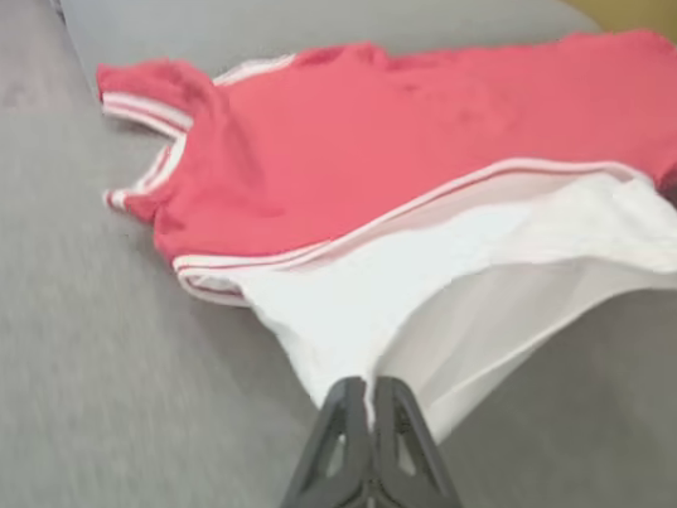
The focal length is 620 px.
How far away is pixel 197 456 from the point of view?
172 millimetres

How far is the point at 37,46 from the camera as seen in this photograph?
174.6 centimetres

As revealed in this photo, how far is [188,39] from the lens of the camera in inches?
24.65

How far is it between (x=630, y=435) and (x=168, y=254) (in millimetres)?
168

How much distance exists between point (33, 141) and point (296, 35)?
1.125 feet

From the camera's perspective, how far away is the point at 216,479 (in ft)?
0.54

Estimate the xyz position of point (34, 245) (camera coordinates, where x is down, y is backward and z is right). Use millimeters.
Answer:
(-3, -255, -121)

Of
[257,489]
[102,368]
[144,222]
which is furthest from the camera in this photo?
[144,222]

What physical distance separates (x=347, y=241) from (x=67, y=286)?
0.361ft

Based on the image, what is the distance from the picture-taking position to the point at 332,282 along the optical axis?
0.18 meters

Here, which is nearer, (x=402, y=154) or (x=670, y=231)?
(x=670, y=231)

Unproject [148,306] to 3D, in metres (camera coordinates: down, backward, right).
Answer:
(0.019, -0.223, -0.068)

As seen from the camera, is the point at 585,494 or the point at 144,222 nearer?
the point at 585,494

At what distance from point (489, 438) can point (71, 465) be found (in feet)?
0.40

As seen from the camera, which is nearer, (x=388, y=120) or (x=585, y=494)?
(x=585, y=494)

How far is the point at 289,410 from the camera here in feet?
0.61

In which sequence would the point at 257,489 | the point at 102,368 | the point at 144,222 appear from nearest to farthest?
the point at 257,489
the point at 102,368
the point at 144,222

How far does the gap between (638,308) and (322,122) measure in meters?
0.16

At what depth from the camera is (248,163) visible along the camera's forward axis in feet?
0.89

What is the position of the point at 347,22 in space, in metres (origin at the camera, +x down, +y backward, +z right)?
(-0.230, -0.661, 0.010)

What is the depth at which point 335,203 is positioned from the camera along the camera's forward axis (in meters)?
0.24

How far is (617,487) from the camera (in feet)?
0.56

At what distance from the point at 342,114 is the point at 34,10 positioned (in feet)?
6.78
